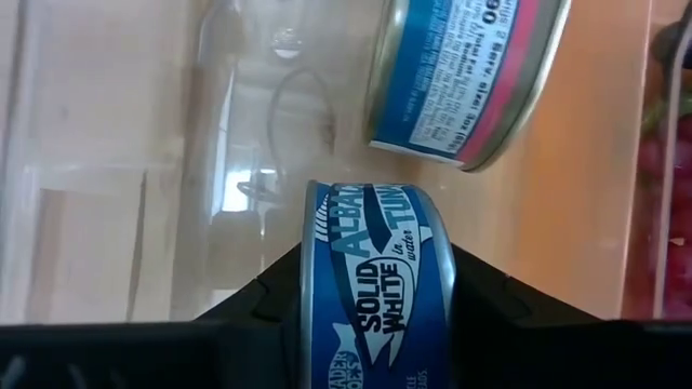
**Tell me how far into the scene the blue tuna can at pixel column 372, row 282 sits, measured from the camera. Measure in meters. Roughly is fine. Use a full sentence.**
Relative to the camera, the blue tuna can at pixel column 372, row 282 sits at a depth of 0.07 m.

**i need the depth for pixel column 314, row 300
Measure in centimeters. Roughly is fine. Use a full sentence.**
Relative to the camera, pixel column 314, row 300 sits at a depth of 7 cm.

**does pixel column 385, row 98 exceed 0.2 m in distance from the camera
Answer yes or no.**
no

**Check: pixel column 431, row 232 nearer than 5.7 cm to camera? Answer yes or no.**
no

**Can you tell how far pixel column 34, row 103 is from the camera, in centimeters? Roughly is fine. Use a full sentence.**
Pixel column 34, row 103 is at a depth of 16 cm.

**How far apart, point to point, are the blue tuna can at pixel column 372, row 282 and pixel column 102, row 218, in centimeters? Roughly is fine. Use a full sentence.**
As the crow flies, the blue tuna can at pixel column 372, row 282 to pixel column 102, row 218 is 15 cm.

